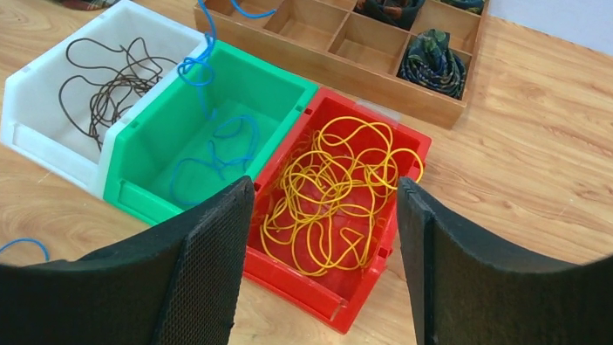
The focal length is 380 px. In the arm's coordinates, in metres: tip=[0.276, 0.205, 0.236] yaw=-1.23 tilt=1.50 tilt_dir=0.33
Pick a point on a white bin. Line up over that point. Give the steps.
White bin: pixel (40, 134)
Spot straight below the gripper: (305, 299)
Error right in the image ≈ -0.251 m
Error up in the image ≈ 0.130 m
Image right, in the arm's axes = (cos(yaw), sin(yaw)) = (cos(-1.23), sin(-1.23)) = (0.334, -0.942)
Image up, in the arm's axes = (-sin(yaw), cos(yaw)) = (0.942, 0.334)
Move = error right * image right + error up * image up = -0.251 * (0.334, -0.942) + 0.130 * (0.942, 0.334) = (0.039, 0.280) m
Target = tip + move = (0.276, 0.205) + (0.039, 0.280) = (0.315, 0.485) m
Distance to move = sqrt(0.039^2 + 0.280^2) = 0.283 m
Already lined up (within 0.02 m)? 0.283 >= 0.02, so no
